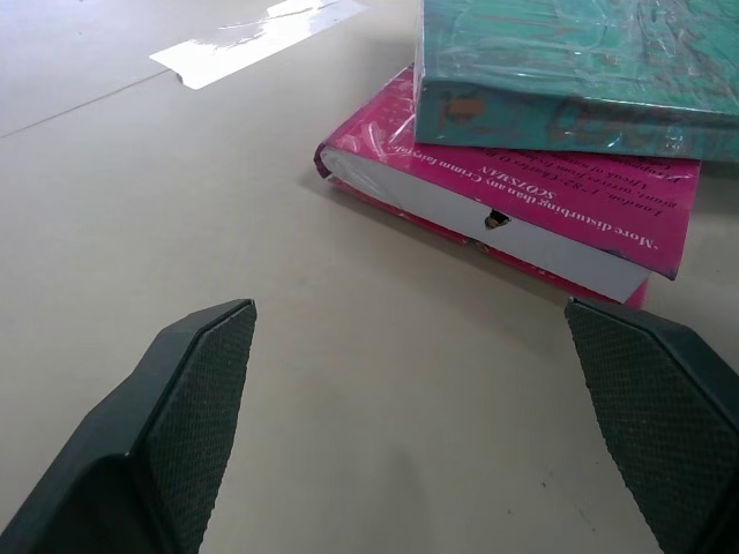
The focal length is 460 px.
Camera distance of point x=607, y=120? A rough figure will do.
about 18 cm

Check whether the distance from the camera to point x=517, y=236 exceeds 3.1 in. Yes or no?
yes

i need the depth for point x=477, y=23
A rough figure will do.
about 21 cm

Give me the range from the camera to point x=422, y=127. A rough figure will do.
about 19 cm

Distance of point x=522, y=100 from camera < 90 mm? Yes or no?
no

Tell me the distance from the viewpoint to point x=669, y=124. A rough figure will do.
about 18 cm

